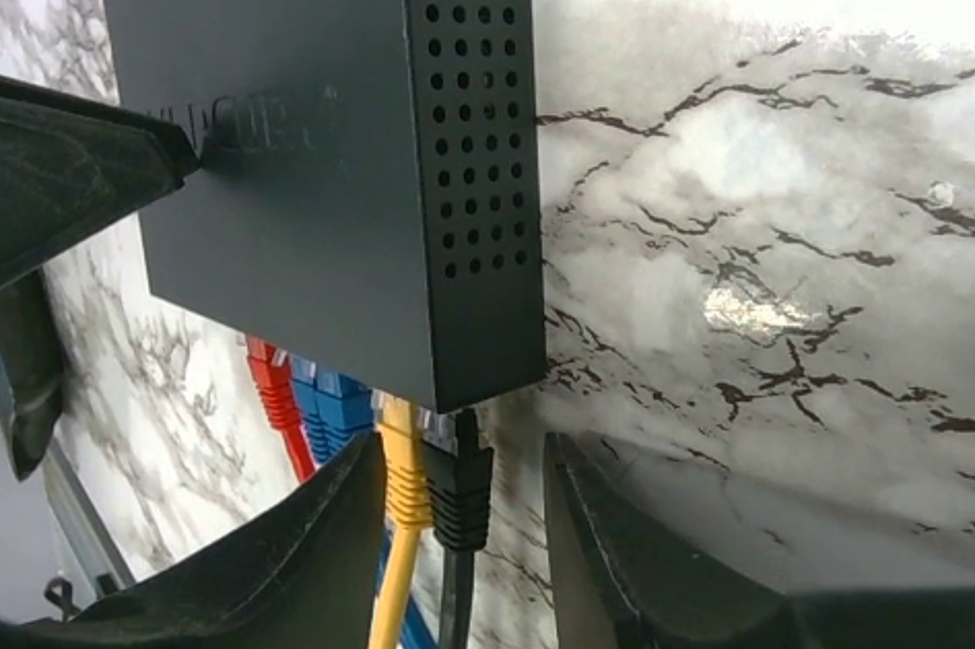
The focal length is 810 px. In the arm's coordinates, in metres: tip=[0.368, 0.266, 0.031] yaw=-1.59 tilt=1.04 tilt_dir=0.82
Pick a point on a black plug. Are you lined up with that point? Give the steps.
Black plug: pixel (460, 485)
Where the gripper would land, going straight down: (467, 449)
Gap right in the image ≈ -0.002 m
Gap up in the image ≈ -0.007 m
Image right, in the arm's axes = (cos(yaw), sin(yaw)) = (cos(-1.59), sin(-1.59)) = (-0.019, -1.000)
Image up, in the arm's axes = (-sin(yaw), cos(yaw)) = (1.000, -0.019)
Move = gap right × image right + gap up × image up = -0.002 × (-0.019, -1.000) + (-0.007) × (1.000, -0.019) = (-0.007, 0.002) m
New position = tip + move = (0.368, 0.266) + (-0.007, 0.002) = (0.361, 0.268) m
Length of the move = √((-0.007)² + 0.002²) = 0.007 m
Lined up (within 0.02 m)? 0.007 < 0.02, so yes
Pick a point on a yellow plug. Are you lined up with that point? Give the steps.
Yellow plug: pixel (402, 474)
Where the gripper would land, going straight down: (467, 449)
Gap right in the image ≈ -0.018 m
Gap up in the image ≈ -0.010 m
Image right, in the arm's axes = (cos(yaw), sin(yaw)) = (cos(-1.59), sin(-1.59)) = (-0.019, -1.000)
Image up, in the arm's axes = (-sin(yaw), cos(yaw)) = (1.000, -0.019)
Move = gap right × image right + gap up × image up = -0.018 × (-0.019, -1.000) + (-0.010) × (1.000, -0.019) = (-0.010, 0.018) m
New position = tip + move = (0.368, 0.266) + (-0.010, 0.018) = (0.358, 0.284) m
Length of the move = √((-0.010)² + 0.018²) = 0.021 m
Lined up (within 0.02 m)? 0.021 ≥ 0.02, so no
